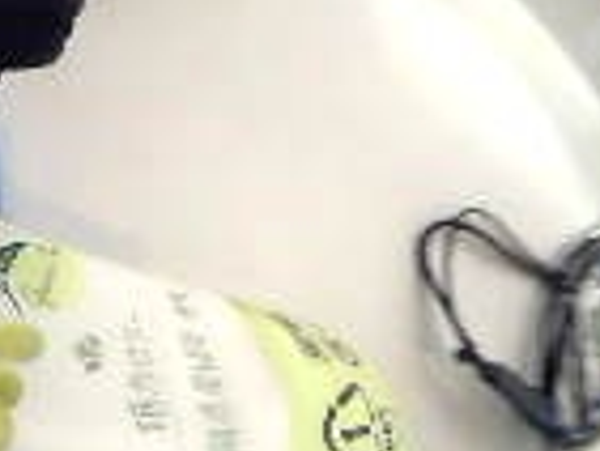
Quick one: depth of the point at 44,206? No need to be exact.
13 centimetres
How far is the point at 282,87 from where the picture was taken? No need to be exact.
18 centimetres
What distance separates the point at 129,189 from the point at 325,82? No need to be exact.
13 centimetres
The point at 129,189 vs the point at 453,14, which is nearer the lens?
the point at 129,189
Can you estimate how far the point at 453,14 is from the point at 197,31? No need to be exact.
21 centimetres
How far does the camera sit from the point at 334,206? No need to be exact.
17 centimetres
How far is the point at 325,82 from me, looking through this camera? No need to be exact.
19 centimetres
